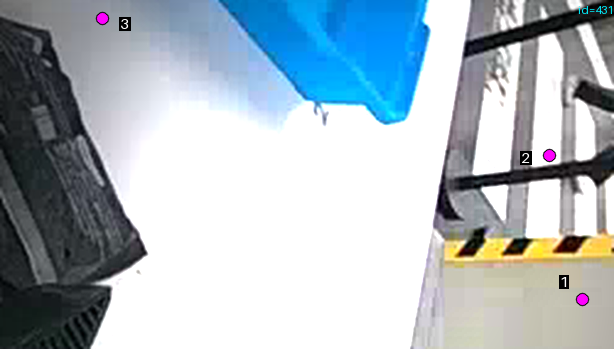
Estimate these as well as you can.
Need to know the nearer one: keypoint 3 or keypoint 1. keypoint 3
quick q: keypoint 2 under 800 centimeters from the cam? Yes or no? yes
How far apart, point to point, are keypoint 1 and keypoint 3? about 189.8 centimeters
